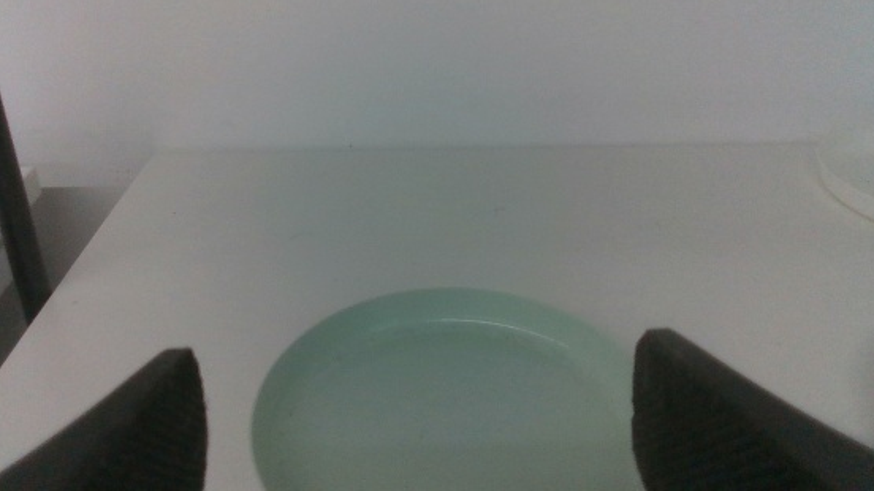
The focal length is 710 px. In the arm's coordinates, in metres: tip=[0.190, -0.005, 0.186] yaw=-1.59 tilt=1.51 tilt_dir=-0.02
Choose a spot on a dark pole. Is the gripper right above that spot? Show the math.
Dark pole: at (3, 200)
Spot straight below the gripper: below the image
Gap right in the image: about -0.236 m
Gap up in the image: about 0.293 m
Image right, in the arm's axes = (cos(yaw), sin(yaw)) = (cos(-1.59), sin(-1.59)) = (-0.019, -1.000)
Image up, in the arm's axes = (-sin(yaw), cos(yaw)) = (1.000, -0.019)
Move = gap right * image right + gap up * image up = -0.236 * (-0.019, -1.000) + 0.293 * (1.000, -0.019) = (0.297, 0.230) m
Target = tip + move = (0.190, -0.005) + (0.297, 0.230) = (0.487, 0.225) m
Distance to move = sqrt(0.297^2 + 0.230^2) = 0.376 m
Lined up (within 0.02 m)? 0.376 >= 0.02, so no
